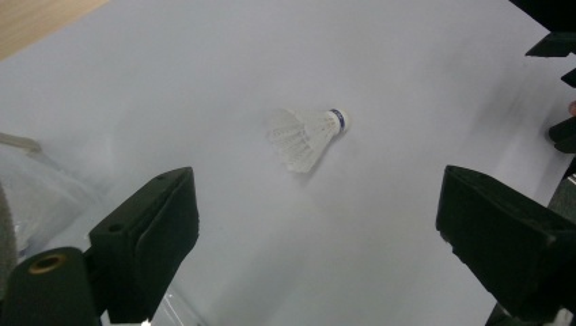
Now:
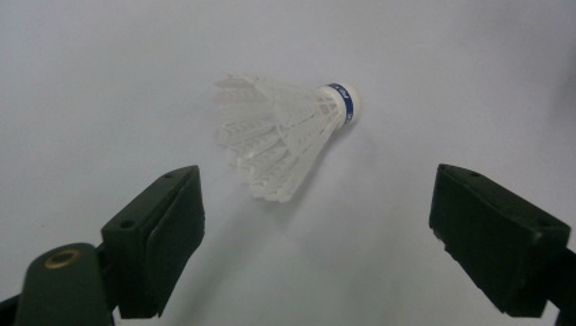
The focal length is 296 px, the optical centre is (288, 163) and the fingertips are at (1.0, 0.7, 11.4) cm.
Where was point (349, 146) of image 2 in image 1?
[342, 144]
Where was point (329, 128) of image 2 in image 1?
[330, 134]
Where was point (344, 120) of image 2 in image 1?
[339, 130]
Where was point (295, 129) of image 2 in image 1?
[313, 136]
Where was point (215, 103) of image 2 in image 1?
[266, 118]
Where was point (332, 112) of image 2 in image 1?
[332, 126]
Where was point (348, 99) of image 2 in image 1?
[341, 119]
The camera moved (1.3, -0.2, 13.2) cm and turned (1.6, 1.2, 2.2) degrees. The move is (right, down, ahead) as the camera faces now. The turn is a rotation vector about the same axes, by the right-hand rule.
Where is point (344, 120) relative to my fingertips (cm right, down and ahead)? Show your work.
In image 1: (339, 130)
Lens distortion: small
With the camera's turn undone = (339, 130) rotated by (-1.6, -1.2, -2.2) degrees = (331, 137)
Parallax in y = 137 - 120 = 17 px
Pixels from centre = 137 - 163 = -26 px
Depth = (focal length * move down - pixels from centre * move ahead) / parallax = (296 * (-0.2) - (-26) * 13.2) / 17 = (-59.2 - (-343.2)) / 17 = 284 / 17 = 16.7 cm
Right of the camera = (x - centre x) * depth / focal length = (344 - 288) * 16.7 / 296 = 3.2 cm
Down from the camera = (y - centre y) * depth / focal length = (120 - 163) * 16.7 / 296 = -2.4 cm
Offset = (right, down, depth) - fingertips = (3.2, -2.4, 16.7) - (1.0, 0.7, 11.4) = (2.2, -3.1, 5.3) cm
Is that point where the fingertips would close? no
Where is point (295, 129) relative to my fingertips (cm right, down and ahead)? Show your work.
In image 1: (313, 136)
Lens distortion: small
With the camera's turn undone = (313, 136) rotated by (-1.6, -1.2, -2.2) degrees = (306, 144)
Parallax in y = 144 - 129 = 15 px
Pixels from centre = 144 - 163 = -19 px
Depth = (focal length * move down - pixels from centre * move ahead) / parallax = (296 * (-0.2) - (-19) * 13.2) / 15 = (-59.2 - (-250.8)) / 15 = 191.6 / 15 = 12.8 cm
Right of the camera = (x - centre x) * depth / focal length = (295 - 288) * 12.8 / 296 = 0.3 cm
Down from the camera = (y - centre y) * depth / focal length = (129 - 163) * 12.8 / 296 = -1.5 cm
Offset = (right, down, depth) - fingertips = (0.3, -1.5, 12.8) - (1.0, 0.7, 11.4) = (-0.7, -2.2, 1.4) cm
Is that point where the fingertips would close? no
